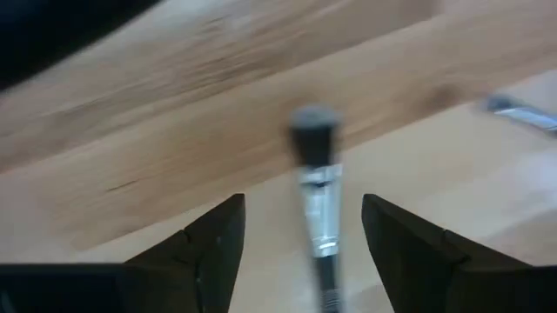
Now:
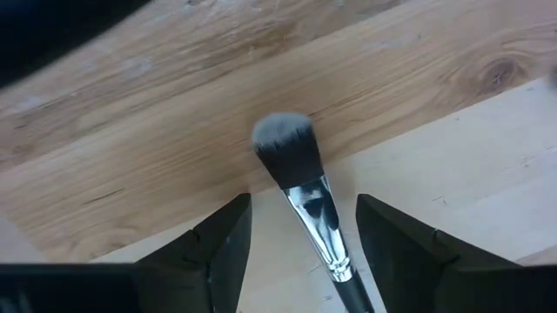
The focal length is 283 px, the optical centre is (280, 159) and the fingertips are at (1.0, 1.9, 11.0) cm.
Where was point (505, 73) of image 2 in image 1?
[445, 96]
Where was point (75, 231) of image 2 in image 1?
[91, 216]
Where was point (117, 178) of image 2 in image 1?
[131, 171]
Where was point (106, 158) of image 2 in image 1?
[124, 154]
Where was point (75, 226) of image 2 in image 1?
[91, 212]
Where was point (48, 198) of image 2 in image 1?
[71, 187]
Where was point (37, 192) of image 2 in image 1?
[63, 181]
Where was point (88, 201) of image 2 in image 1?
[105, 190]
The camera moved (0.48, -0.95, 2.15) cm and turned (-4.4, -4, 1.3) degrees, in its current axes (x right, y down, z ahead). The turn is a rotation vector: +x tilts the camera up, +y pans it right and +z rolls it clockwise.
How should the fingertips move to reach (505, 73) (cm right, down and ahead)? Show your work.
In image 1: (445, 96)
Lens distortion: small
Corrected for the turn = (445, 96) rotated by (4.4, 4, -1.3) degrees = (475, 65)
Parallax in x = 475 - 505 = -30 px
Pixels from centre = 475 - 280 = 195 px
Depth = (focal length × move right - pixels from centre × move ahead) / parallax = (283 × 0.48 - 195 × 2.15) / (-30) = (135.84 - 419.25) / (-30) = -283.41 / (-30) = 9.4 cm
Right of the camera = (x - centre x) × depth / focal length = (505 - 280) × 9.4 / 283 = 7.5 cm
Down from the camera = (y - centre y) × depth / focal length = (73 - 159) × 9.4 / 283 = -2.9 cm
Offset = (right, down, depth) - fingertips = (7.5, -2.9, 9.4) - (1.0, 1.9, 11.0) = (6.5, -4.8, -1.6) cm
Between the fingers? no
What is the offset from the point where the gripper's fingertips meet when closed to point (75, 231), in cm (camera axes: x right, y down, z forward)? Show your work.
In image 1: (91, 216)
Lens distortion: small
Corrected for the turn = (91, 216) rotated by (4.4, 4, -1.3) degrees = (121, 196)
Parallax in x = 121 - 75 = 46 px
Pixels from centre = 121 - 280 = -159 px
Depth = (focal length × move right - pixels from centre × move ahead) / parallax = (283 × 0.48 - (-159) × 2.15) / 46 = (135.84 - (-341.85)) / 46 = 477.69 / 46 = 10.4 cm
Right of the camera = (x - centre x) × depth / focal length = (75 - 280) × 10.4 / 283 = -7.5 cm
Down from the camera = (y - centre y) × depth / focal length = (231 - 159) × 10.4 / 283 = 2.6 cm
Offset = (right, down, depth) - fingertips = (-7.5, 2.6, 10.4) - (1.0, 1.9, 11.0) = (-8.5, 0.7, -0.6) cm
Between the fingers? no
